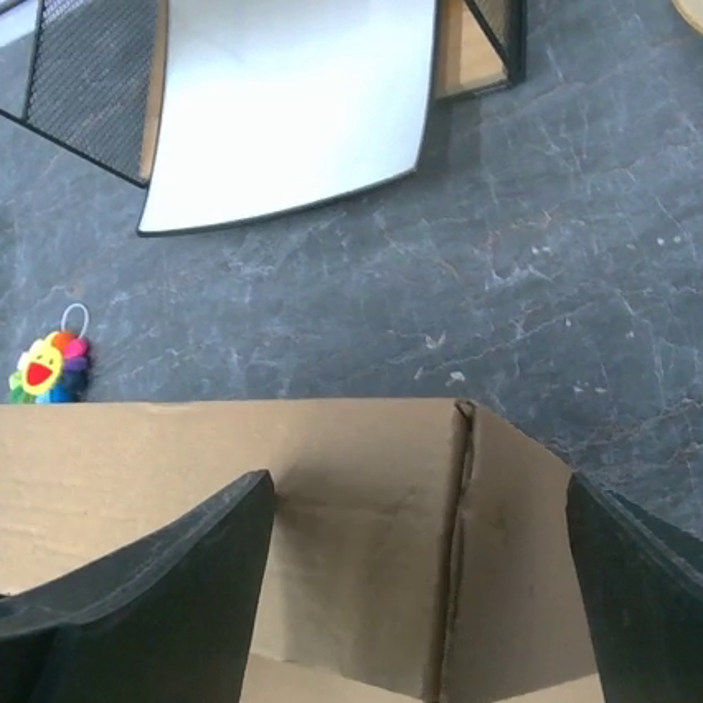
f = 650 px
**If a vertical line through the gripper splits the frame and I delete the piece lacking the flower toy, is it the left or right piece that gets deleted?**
right

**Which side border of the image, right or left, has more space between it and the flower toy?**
right

